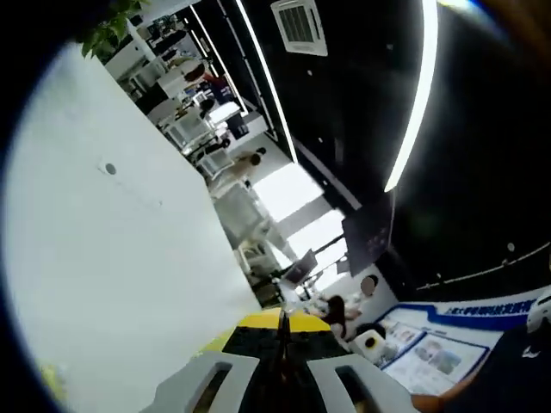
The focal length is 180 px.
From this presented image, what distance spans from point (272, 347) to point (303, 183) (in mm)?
5676

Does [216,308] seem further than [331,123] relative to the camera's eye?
No

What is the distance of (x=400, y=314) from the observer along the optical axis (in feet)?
9.087

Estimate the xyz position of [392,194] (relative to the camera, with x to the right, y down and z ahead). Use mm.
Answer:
(540, -156, 793)

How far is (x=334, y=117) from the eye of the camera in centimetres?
268.1

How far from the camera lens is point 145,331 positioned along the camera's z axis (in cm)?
19.4

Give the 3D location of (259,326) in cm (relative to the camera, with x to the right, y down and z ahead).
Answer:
(-1.4, 5.5, 8.8)

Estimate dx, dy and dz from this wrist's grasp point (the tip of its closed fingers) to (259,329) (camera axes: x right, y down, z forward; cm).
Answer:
(-1.1, 0.5, -3.9)

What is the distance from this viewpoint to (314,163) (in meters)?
4.576

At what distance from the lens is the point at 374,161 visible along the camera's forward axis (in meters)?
2.615

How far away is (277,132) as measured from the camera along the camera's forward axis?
569.0 centimetres

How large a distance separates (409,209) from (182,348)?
3112 millimetres

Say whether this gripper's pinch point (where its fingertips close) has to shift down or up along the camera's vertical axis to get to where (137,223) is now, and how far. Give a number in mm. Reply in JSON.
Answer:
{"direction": "up", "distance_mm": 55}

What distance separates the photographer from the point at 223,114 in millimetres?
5869

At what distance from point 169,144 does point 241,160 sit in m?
2.771

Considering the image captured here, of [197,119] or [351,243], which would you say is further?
[197,119]

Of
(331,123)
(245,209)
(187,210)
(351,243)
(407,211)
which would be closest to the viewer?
(187,210)

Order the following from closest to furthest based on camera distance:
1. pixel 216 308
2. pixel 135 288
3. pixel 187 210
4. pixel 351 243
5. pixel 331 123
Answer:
pixel 135 288 → pixel 216 308 → pixel 187 210 → pixel 351 243 → pixel 331 123

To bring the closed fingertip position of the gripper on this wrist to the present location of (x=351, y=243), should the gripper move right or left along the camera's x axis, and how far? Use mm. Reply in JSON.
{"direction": "right", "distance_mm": 351}

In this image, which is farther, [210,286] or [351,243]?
[351,243]

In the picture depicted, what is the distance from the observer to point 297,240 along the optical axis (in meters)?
4.896

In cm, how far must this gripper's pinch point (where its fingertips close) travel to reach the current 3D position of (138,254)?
34.2

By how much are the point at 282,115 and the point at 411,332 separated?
512.4 cm

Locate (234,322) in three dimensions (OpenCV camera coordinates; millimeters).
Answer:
(-152, 295, 483)

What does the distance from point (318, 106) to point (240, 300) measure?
131.87 inches

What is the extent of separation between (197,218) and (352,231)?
2.325 feet

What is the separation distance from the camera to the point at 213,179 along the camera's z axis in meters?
3.232
